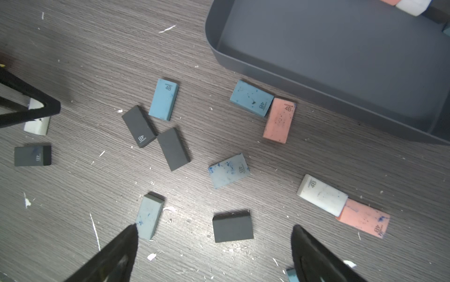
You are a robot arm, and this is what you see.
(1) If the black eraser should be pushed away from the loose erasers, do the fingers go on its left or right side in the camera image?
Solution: Left.
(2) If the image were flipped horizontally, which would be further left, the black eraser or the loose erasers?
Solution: The black eraser.
